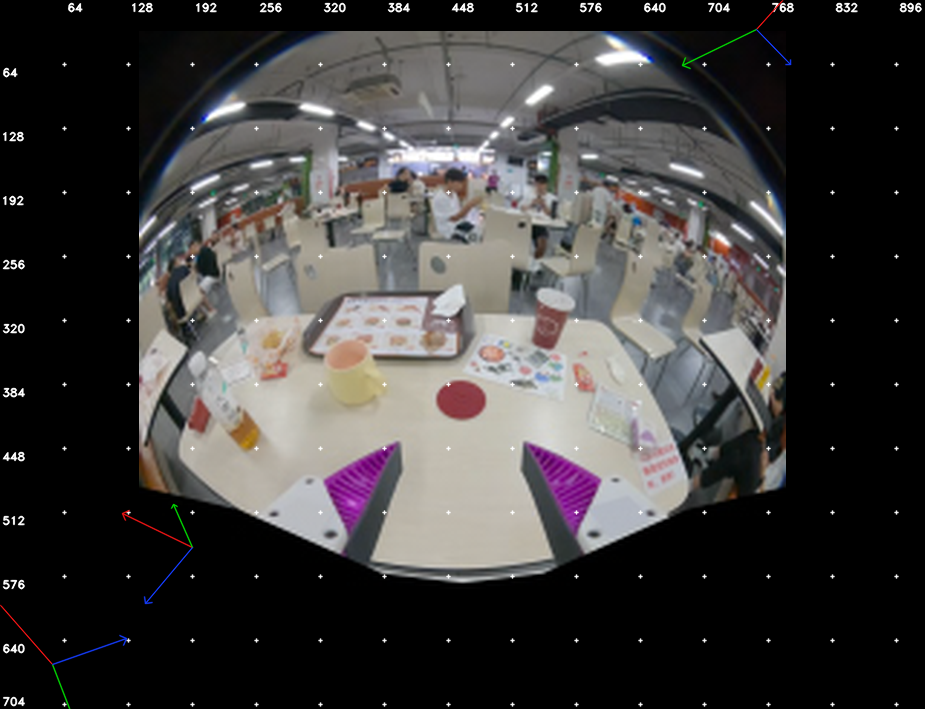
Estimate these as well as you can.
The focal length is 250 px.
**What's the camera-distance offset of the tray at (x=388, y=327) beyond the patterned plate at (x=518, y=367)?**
8.1 cm.

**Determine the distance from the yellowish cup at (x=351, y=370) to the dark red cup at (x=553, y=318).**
41.8 cm.

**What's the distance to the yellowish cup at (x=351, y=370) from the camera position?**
38.3 cm.

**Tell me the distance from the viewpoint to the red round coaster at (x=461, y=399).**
46.1 cm.

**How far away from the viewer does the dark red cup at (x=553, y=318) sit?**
52.4 cm.

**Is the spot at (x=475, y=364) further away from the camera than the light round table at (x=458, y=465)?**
Yes.

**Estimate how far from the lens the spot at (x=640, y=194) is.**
494.1 cm.

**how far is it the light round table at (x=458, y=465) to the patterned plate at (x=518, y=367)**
25.7 cm.

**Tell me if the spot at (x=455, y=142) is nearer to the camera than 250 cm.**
No.

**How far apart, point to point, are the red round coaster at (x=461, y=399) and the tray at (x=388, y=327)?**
28.1 cm.

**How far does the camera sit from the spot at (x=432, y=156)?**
562.6 cm.

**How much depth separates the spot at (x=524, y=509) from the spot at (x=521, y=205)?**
225.2 cm.

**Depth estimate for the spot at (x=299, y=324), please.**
54.0 cm.

